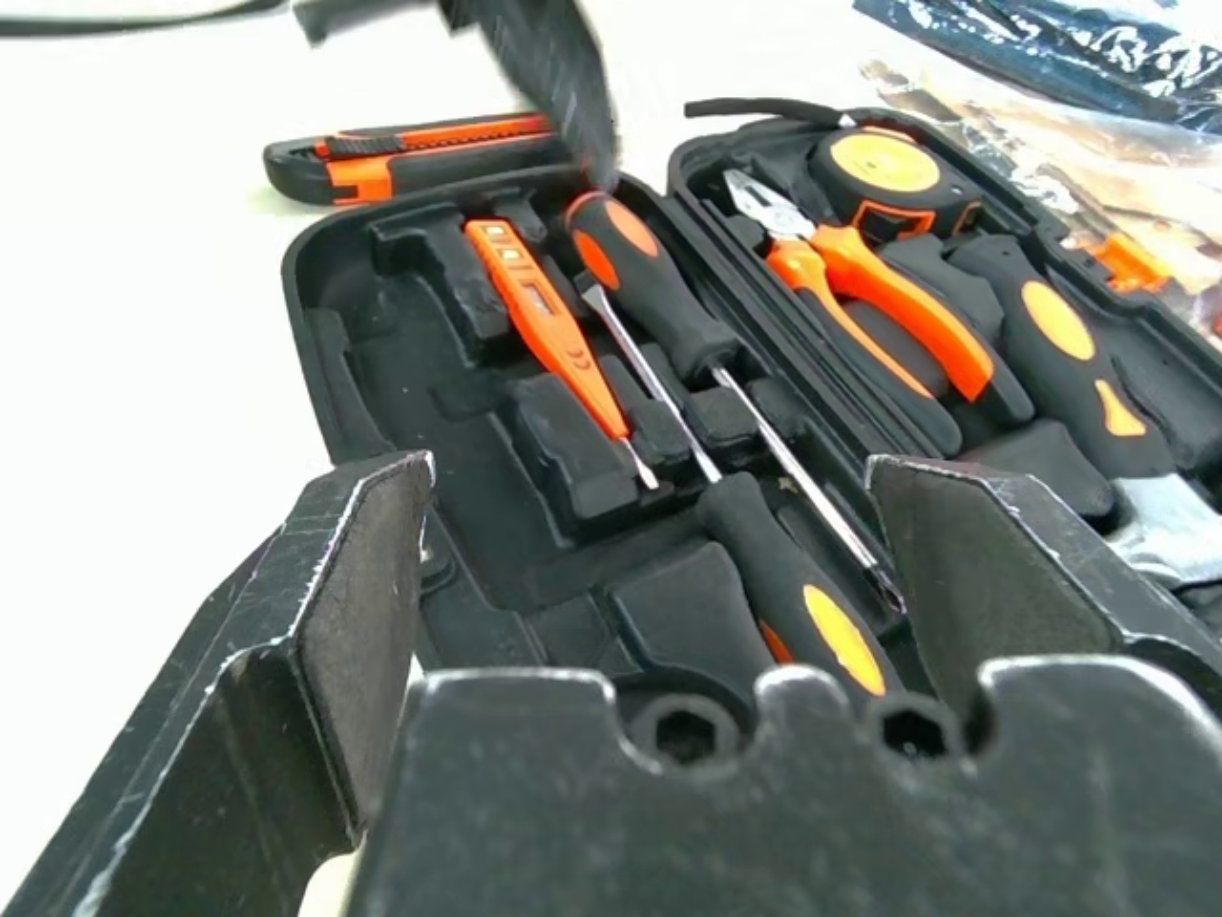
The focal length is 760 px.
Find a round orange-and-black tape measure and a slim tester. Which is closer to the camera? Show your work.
Round orange-and-black tape measure: pixel (884, 169), depth ≈ 31.4 cm
Slim tester: pixel (556, 325), depth ≈ 24.5 cm
Depths: 24.5 < 31.4
Answer: slim tester
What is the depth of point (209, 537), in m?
0.212
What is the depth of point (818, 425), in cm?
23.6
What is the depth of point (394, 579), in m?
0.085
